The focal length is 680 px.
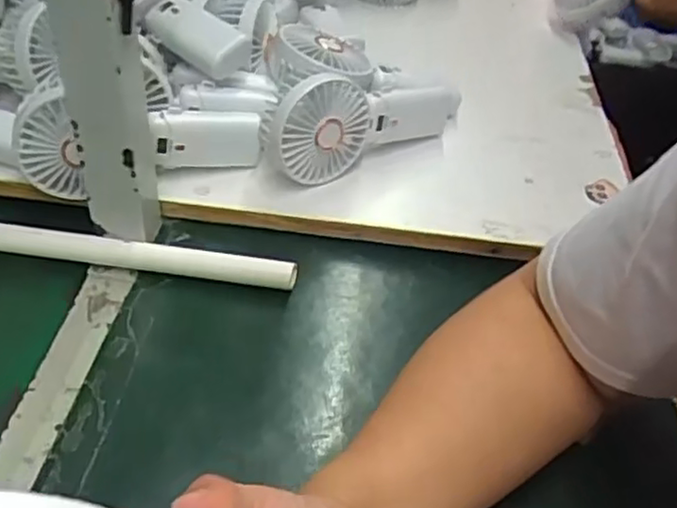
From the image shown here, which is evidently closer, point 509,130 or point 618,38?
point 509,130

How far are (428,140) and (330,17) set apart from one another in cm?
22.5

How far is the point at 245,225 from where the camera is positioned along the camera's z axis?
0.546 m

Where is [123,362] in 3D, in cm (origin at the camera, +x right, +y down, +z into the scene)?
(-13.8, 6.9, 44.0)

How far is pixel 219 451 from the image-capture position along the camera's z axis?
16.07 inches

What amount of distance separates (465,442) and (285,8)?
535 millimetres

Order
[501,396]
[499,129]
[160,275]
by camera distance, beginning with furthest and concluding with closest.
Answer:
[499,129], [160,275], [501,396]

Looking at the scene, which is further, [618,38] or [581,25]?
[618,38]

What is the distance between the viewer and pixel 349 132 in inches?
21.95

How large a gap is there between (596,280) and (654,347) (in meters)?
0.043

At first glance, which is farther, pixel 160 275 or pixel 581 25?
pixel 581 25

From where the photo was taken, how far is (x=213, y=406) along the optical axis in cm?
42.8

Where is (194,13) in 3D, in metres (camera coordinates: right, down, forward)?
(-0.120, -0.200, 0.571)

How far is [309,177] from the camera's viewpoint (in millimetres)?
553

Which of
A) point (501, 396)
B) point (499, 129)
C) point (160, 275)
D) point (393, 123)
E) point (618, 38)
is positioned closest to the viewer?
point (501, 396)

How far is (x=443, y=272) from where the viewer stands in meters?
0.534

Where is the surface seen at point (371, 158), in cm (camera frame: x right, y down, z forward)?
(2.9, -8.3, 59.5)

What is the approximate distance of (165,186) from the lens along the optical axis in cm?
54.0

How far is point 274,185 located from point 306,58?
0.107 metres

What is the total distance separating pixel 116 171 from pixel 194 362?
14.0 cm

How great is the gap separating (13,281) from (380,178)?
0.298 meters

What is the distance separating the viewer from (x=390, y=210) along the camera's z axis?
544 mm

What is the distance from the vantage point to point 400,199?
56.0 cm
